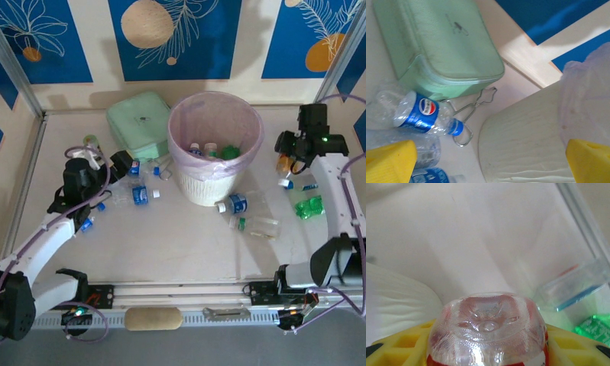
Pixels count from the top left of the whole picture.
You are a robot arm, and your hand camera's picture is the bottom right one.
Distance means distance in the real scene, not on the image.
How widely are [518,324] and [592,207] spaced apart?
0.400 m

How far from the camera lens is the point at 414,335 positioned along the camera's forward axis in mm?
72

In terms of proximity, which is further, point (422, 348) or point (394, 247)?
point (394, 247)

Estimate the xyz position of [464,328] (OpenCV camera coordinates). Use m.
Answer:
(-0.010, 0.024, 0.066)

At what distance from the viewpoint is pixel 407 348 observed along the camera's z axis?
6.1cm

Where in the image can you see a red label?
[434,362]

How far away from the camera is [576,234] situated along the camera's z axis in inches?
12.78

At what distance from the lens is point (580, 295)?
11.17 inches

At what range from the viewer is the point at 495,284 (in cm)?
32.7

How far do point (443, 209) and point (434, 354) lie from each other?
1.269 ft

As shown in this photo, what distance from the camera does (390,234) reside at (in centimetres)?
38.6

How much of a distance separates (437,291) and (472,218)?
0.635 ft

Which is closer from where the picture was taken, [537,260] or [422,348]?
[422,348]

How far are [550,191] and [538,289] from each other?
0.236 metres

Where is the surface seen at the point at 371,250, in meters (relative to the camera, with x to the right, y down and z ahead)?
(-0.300, -0.063, 0.384)

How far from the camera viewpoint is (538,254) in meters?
0.326

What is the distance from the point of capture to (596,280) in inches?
11.96

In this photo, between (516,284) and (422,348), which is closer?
(422,348)
